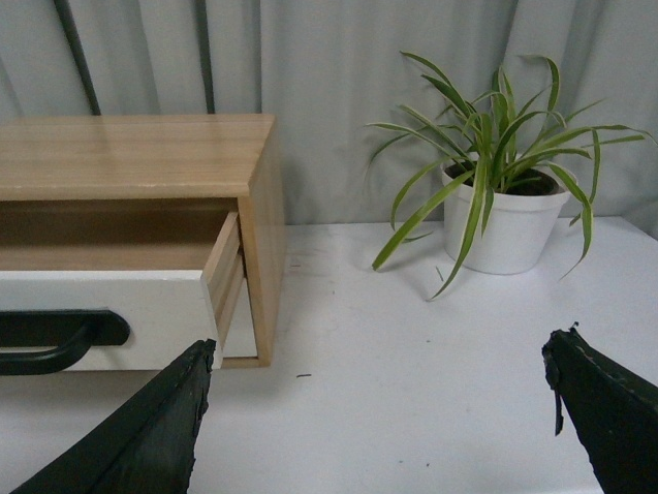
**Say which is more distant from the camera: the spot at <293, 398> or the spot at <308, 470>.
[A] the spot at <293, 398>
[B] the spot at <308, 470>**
[A] the spot at <293, 398>

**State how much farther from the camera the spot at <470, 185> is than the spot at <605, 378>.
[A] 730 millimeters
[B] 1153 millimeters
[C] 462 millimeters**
[C] 462 millimeters

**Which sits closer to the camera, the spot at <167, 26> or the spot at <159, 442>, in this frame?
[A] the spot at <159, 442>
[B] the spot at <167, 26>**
[A] the spot at <159, 442>

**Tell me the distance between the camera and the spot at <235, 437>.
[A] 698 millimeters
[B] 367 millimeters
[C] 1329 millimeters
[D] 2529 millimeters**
[B] 367 millimeters

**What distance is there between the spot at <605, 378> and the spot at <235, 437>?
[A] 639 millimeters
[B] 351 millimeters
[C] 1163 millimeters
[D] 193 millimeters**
[B] 351 millimeters

